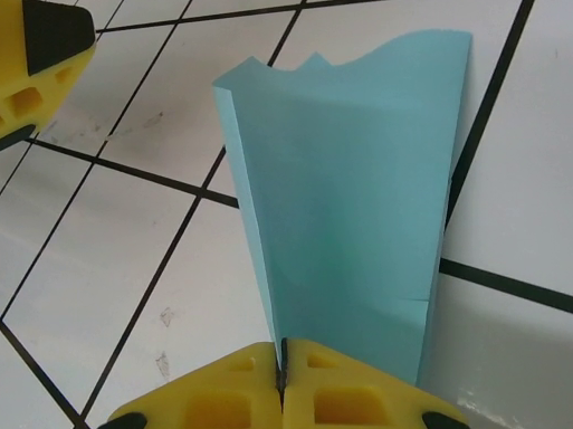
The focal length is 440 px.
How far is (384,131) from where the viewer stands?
0.14m

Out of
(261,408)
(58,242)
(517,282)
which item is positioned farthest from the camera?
(58,242)

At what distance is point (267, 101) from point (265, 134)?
0.02m

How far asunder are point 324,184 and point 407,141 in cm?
2.9

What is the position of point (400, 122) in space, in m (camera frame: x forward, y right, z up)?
(0.141, 0.036, 0.030)

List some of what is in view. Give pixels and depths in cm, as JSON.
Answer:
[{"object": "paper plane", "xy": [347, 199], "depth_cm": 13.9}]

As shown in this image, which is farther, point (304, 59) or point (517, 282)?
point (304, 59)

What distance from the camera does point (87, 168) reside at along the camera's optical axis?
0.818ft

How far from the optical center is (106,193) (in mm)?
226

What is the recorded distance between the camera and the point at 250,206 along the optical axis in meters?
0.16

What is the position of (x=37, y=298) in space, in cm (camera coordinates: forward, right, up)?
(21.9, -12.6, -4.3)

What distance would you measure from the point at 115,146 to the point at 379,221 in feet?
0.56

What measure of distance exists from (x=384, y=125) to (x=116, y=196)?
14.1 cm

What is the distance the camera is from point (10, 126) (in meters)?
0.13

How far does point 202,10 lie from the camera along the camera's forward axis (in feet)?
0.84

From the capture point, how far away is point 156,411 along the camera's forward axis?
65 millimetres

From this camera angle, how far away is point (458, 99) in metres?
0.14

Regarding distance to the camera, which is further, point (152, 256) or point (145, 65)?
point (145, 65)
